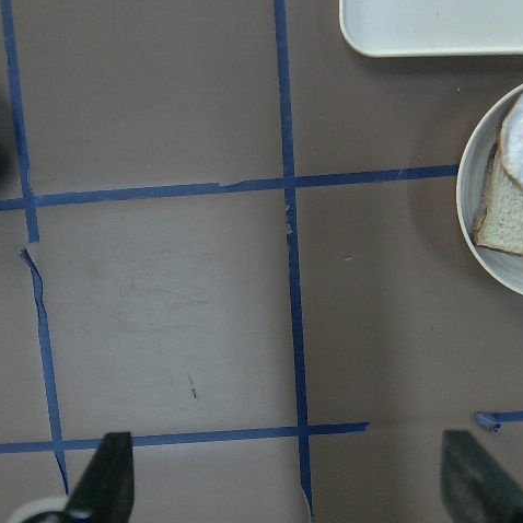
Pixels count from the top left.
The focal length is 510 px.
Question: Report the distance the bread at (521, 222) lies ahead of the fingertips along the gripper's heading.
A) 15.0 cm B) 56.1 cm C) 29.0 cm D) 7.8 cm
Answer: C

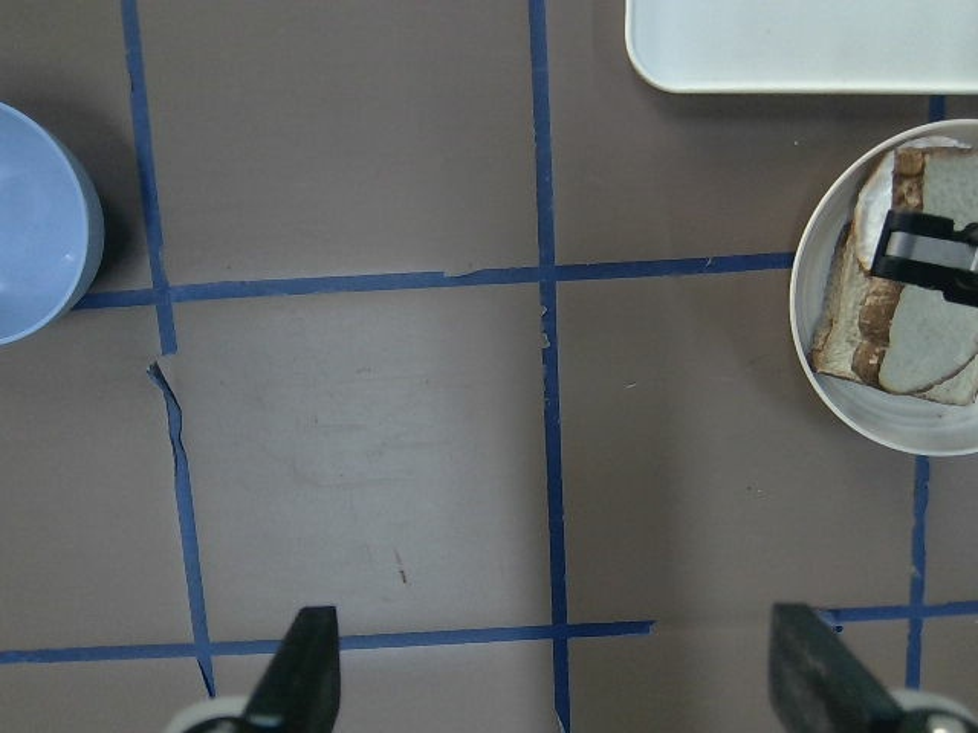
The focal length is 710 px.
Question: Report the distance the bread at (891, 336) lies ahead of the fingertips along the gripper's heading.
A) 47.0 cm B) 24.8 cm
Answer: B

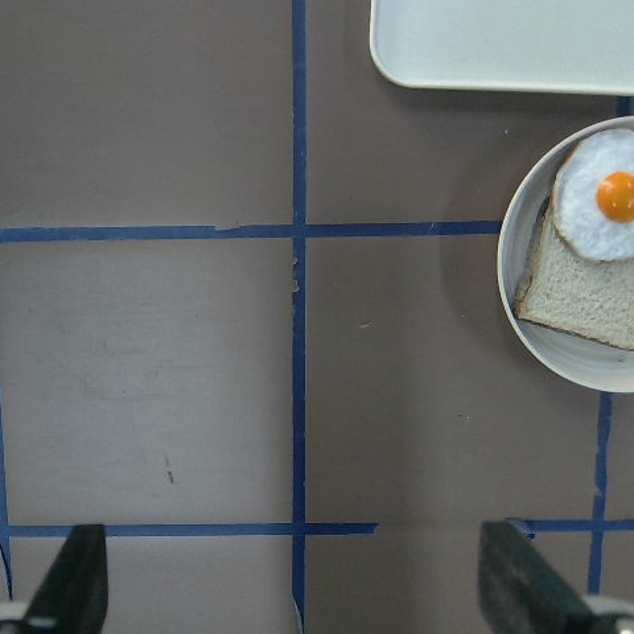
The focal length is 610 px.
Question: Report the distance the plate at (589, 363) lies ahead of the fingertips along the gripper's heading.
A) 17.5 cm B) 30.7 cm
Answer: B

